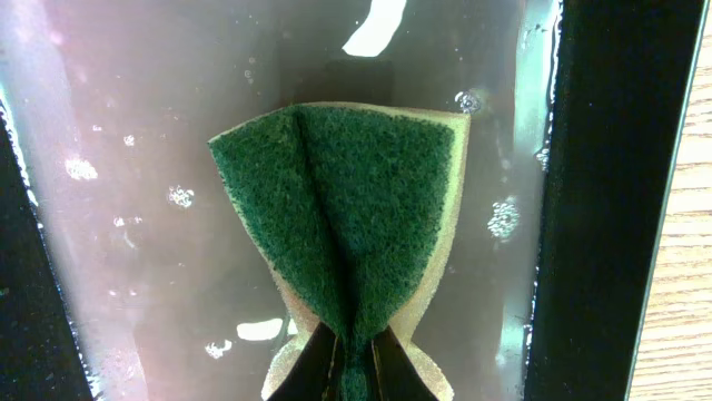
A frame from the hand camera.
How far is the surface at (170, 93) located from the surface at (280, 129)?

roughly 4.7cm

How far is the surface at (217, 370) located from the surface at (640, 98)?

roughly 16.0cm

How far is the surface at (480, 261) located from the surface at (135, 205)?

roughly 12.0cm

